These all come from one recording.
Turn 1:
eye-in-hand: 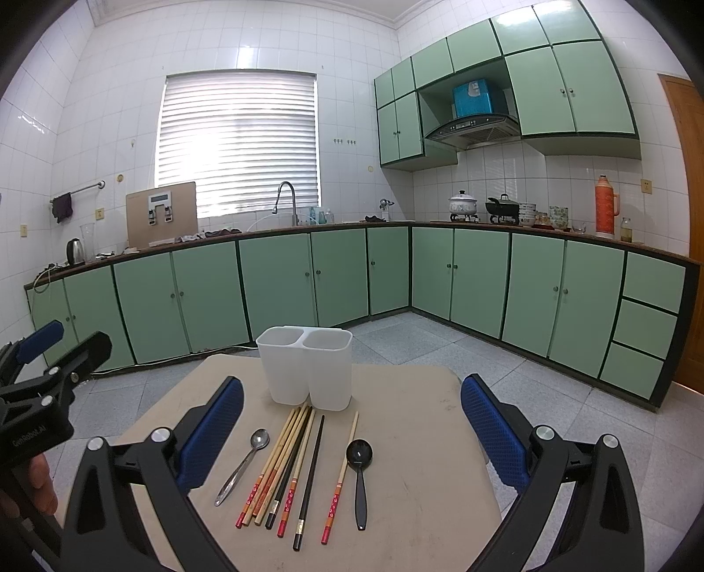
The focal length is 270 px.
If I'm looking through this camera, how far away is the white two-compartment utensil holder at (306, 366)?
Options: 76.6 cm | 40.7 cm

40.7 cm

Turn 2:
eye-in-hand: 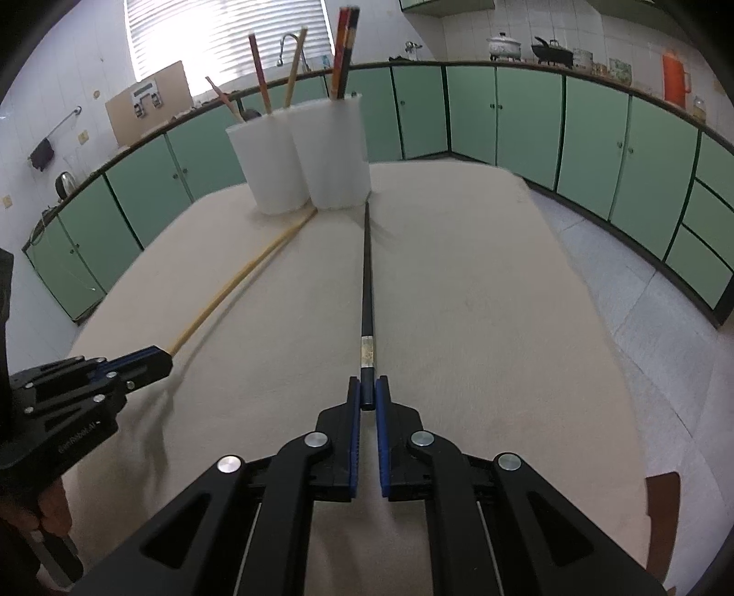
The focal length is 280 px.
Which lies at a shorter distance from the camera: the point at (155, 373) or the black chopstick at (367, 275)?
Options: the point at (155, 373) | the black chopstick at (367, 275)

the point at (155, 373)

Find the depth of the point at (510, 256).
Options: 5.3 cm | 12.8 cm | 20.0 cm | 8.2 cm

20.0 cm

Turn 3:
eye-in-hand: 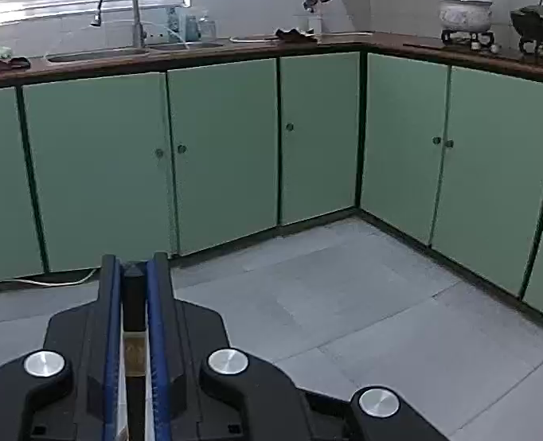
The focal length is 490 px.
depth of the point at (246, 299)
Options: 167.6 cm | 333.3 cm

167.6 cm

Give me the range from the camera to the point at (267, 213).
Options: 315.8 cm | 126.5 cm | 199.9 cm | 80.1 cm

199.9 cm

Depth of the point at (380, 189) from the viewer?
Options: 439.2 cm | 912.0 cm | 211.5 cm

211.5 cm

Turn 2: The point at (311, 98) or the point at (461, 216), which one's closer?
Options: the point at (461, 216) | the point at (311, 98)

the point at (461, 216)

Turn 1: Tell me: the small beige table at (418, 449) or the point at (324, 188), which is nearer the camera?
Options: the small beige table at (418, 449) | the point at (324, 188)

the small beige table at (418, 449)

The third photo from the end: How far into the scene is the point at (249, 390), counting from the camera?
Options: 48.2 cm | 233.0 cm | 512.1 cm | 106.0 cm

48.2 cm

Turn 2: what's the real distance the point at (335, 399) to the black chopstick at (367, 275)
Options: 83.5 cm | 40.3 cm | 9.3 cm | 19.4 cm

9.3 cm

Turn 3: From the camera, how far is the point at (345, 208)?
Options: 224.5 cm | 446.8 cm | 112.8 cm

224.5 cm

